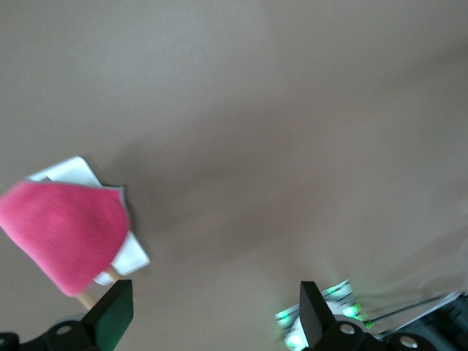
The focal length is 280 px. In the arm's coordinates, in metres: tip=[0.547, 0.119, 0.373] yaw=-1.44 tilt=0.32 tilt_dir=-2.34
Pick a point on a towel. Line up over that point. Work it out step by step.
Towel: at (66, 234)
Going straight down, the gripper lands at: (187, 145)
Gap right in the image ≈ -0.186 m
Gap up in the image ≈ -0.093 m
Image right, in the arm's axes = (cos(yaw), sin(yaw)) = (cos(-1.44), sin(-1.44)) = (0.130, -0.991)
Image up, in the arm's axes = (-sin(yaw), cos(yaw)) = (0.991, 0.130)
Move = gap right * image right + gap up * image up = -0.186 * (0.130, -0.991) + (-0.093) * (0.991, 0.130) = (-0.116, 0.172) m
New position = tip + move = (0.547, 0.119) + (-0.116, 0.172) = (0.431, 0.291) m
Distance to move = sqrt((-0.116)^2 + 0.172^2) = 0.207 m
Already lined up (within 0.02 m)? 0.207 >= 0.02, so no
